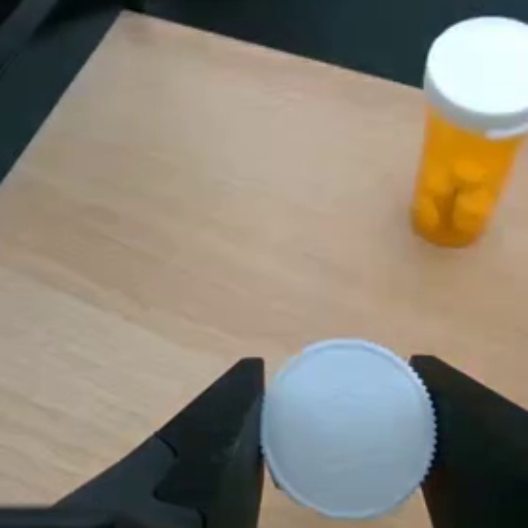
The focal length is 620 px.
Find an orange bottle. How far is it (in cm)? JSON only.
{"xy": [350, 426], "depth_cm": 8.9}
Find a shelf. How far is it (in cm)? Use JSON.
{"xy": [139, 272], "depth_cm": 18.2}
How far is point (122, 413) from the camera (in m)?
0.165
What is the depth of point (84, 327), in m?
0.176
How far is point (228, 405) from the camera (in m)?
0.083
